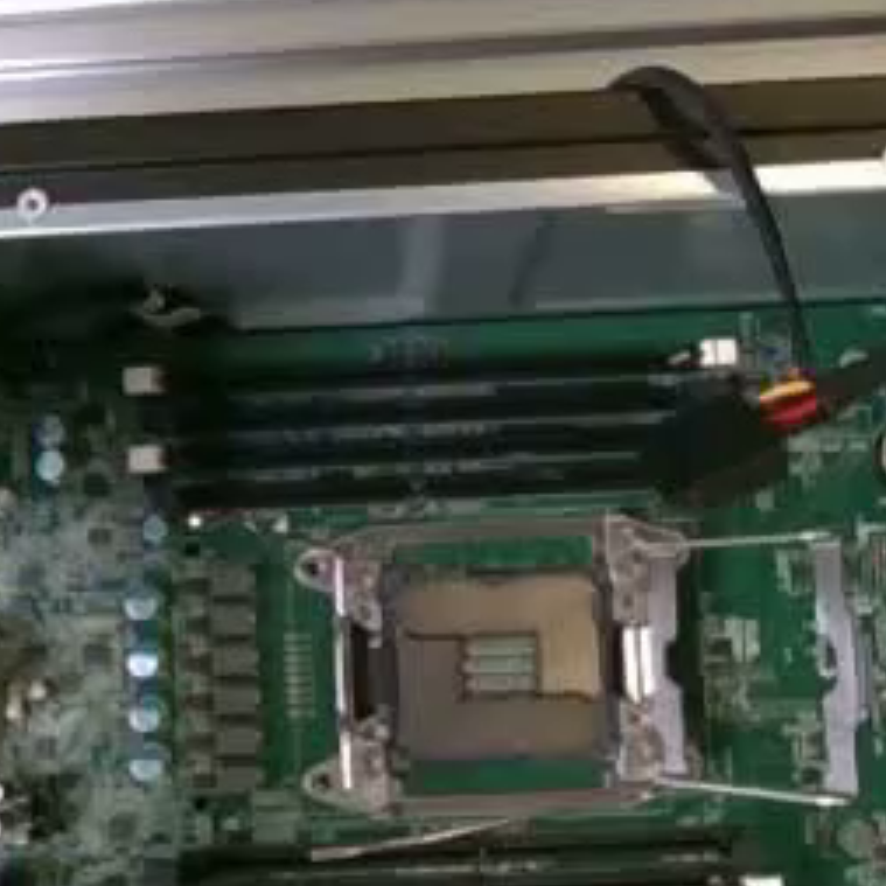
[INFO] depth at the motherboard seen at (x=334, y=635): 36.2 centimeters
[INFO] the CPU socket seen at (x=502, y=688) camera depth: 35.9 centimeters
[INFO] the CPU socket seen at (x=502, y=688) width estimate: 8.5 centimeters
